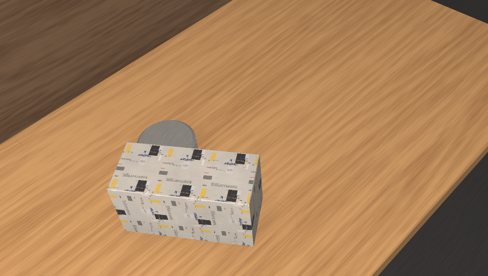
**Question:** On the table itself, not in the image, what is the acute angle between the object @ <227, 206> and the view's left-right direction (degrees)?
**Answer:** ~10 deg.

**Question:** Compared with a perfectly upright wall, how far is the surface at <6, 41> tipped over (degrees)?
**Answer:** ~0 deg.

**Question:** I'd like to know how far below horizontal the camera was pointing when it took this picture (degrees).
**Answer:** ~48 deg.

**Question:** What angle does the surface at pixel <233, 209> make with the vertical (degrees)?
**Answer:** ~0 deg.

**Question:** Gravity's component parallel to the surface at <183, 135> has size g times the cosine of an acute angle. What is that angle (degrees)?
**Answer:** ~90 deg.

